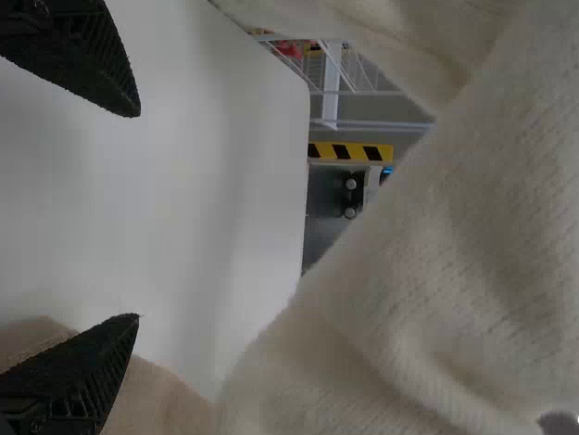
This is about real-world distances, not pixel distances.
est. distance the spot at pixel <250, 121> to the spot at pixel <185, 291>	205 millimetres.
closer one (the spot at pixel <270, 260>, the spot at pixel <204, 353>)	The spot at pixel <204, 353>.
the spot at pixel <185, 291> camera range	336 millimetres.
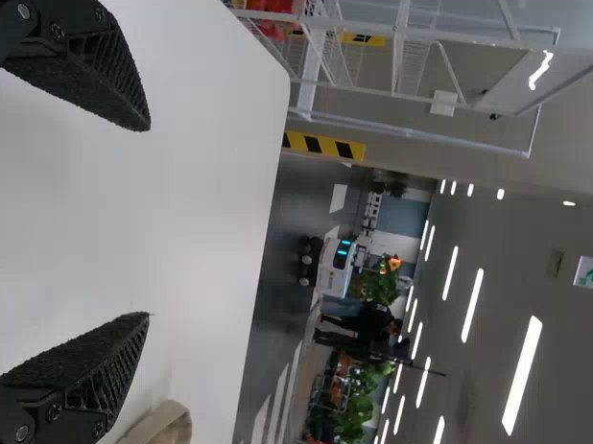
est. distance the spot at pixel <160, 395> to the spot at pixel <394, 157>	1909 millimetres.
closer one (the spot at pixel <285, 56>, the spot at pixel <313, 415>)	The spot at pixel <285, 56>.
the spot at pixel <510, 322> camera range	4460 millimetres.
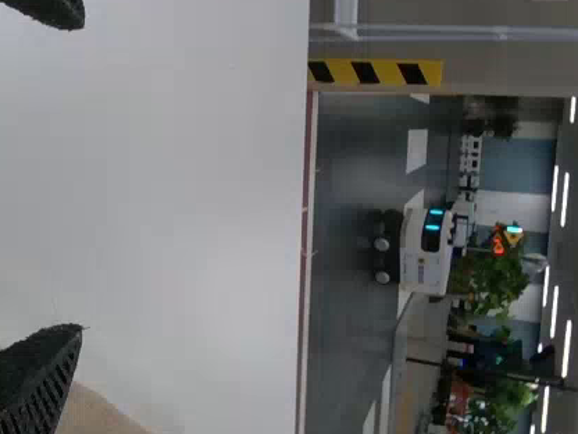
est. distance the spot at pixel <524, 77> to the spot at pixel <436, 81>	317 millimetres.
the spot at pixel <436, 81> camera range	2063 millimetres.
